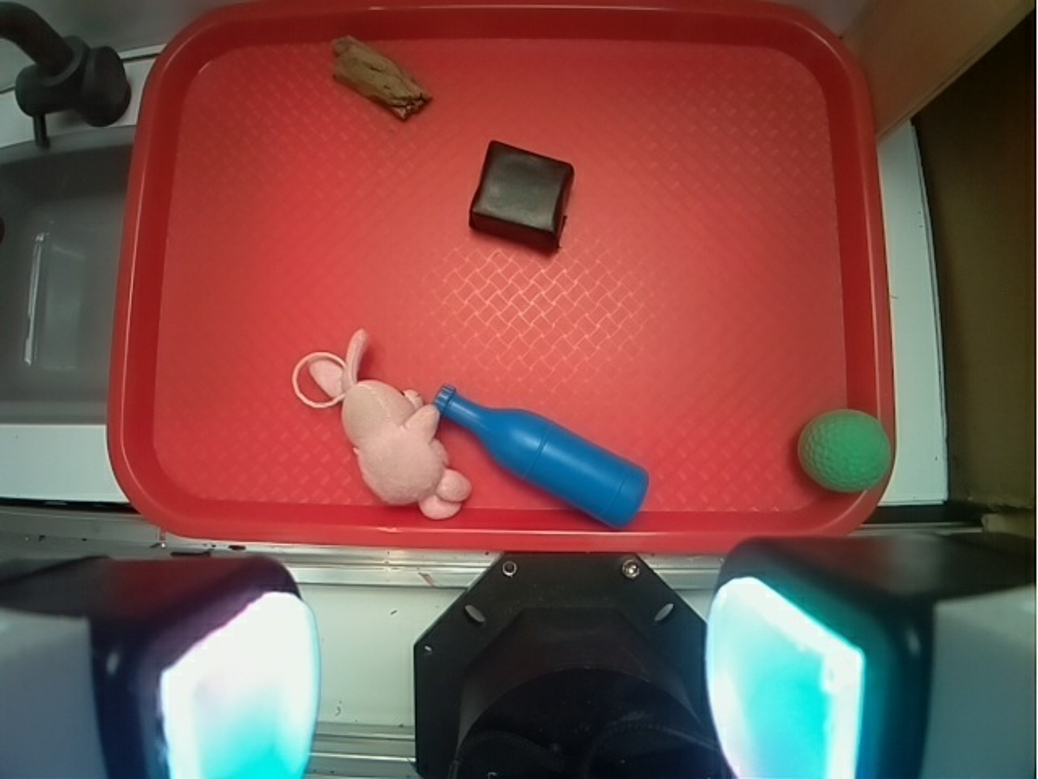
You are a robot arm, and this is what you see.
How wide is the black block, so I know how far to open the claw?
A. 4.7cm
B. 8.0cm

A

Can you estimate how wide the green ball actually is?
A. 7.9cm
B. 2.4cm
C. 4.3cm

C

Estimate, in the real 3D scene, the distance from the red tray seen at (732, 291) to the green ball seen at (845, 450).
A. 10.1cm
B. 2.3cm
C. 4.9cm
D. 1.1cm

A

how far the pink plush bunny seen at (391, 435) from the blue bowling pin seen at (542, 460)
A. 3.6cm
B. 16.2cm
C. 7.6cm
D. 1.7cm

C

